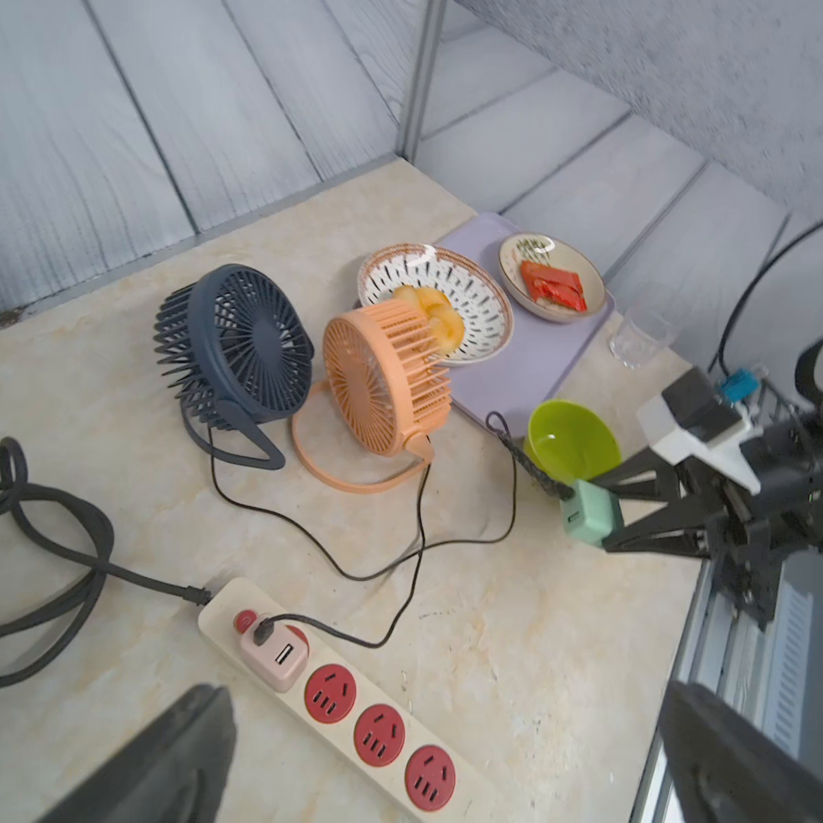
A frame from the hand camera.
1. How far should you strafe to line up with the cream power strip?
71 mm to the left.
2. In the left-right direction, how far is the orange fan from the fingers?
34 mm to the left.
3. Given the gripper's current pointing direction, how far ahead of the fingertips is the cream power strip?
Approx. 151 mm.
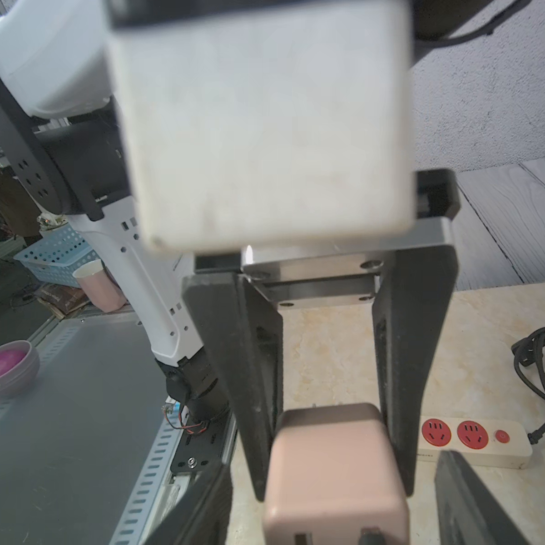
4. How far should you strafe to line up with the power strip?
218 mm to the right.
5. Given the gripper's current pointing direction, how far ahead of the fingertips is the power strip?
Approx. 208 mm.
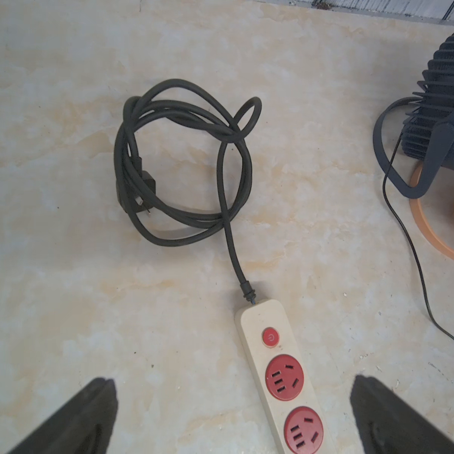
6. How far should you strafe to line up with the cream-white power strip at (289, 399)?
57 mm to the right.
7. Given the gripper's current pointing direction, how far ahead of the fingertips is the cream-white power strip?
Approx. 78 mm.
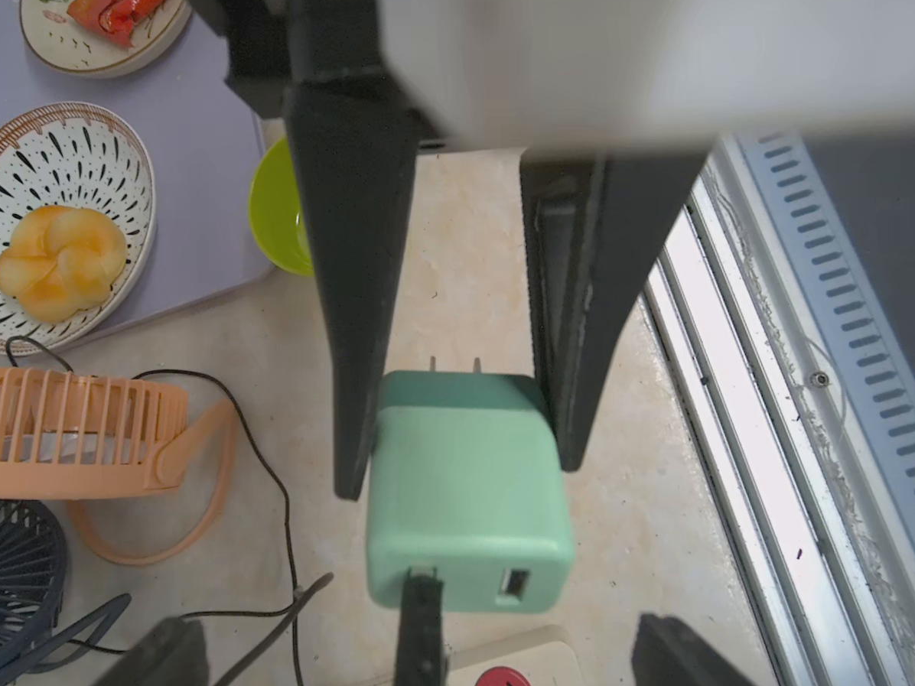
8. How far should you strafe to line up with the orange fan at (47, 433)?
192 mm to the left.
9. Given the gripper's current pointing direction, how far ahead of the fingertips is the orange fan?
Approx. 162 mm.
